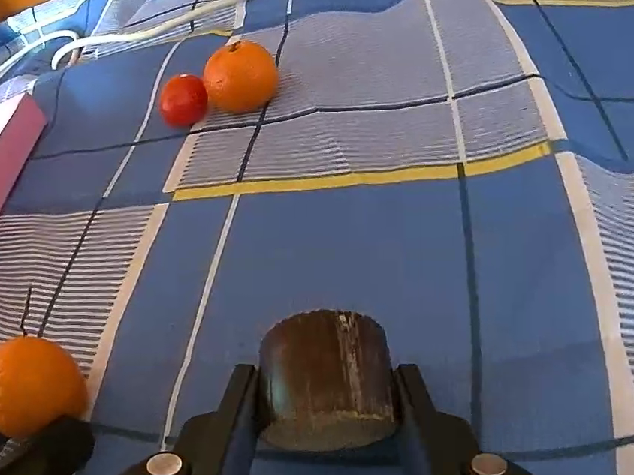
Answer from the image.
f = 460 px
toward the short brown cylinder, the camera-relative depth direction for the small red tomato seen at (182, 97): closer
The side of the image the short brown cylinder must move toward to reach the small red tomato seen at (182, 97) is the left.
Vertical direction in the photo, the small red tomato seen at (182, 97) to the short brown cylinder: down.
